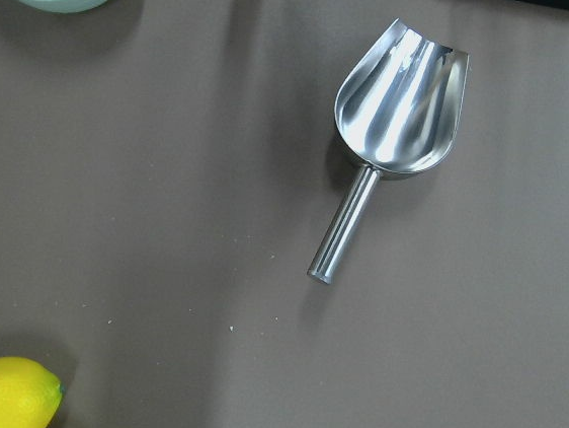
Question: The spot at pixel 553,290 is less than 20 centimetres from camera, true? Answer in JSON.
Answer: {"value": false}

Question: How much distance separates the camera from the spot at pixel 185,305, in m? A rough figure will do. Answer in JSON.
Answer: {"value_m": 0.38}

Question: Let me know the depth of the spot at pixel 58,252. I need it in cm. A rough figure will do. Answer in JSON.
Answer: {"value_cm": 38}

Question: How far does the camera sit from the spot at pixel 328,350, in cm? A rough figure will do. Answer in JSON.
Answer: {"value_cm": 38}

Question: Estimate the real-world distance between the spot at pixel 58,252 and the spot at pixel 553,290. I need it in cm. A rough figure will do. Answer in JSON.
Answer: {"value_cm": 41}

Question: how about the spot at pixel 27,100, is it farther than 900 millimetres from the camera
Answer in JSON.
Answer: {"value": false}

